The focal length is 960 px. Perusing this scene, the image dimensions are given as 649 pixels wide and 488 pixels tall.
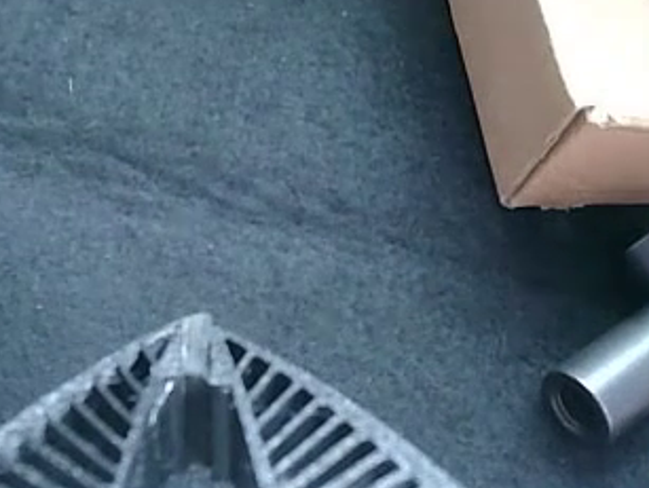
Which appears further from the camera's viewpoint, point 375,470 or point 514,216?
point 514,216

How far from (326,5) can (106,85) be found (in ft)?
0.190

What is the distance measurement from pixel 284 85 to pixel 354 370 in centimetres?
6.7

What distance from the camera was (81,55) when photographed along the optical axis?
0.203 meters

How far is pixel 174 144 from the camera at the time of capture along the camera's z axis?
0.656 feet

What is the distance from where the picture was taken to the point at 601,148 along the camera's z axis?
197 millimetres

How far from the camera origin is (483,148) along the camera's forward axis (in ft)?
0.727

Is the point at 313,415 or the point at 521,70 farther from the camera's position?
the point at 521,70

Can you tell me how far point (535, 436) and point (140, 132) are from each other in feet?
0.332

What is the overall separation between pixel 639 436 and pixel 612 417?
1.9 centimetres

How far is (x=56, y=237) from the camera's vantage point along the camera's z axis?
7.26 inches

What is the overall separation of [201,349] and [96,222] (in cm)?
7.4

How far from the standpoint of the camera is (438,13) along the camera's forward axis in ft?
0.775

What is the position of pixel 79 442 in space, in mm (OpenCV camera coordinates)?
(-26, 21, 102)

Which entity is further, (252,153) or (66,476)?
(252,153)

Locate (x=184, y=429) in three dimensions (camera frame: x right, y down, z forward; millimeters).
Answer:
(-17, 23, 119)

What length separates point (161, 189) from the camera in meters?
0.195

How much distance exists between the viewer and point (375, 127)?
0.707ft

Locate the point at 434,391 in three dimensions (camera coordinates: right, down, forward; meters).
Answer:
(0.022, 0.029, 0.193)

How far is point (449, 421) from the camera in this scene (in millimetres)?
191
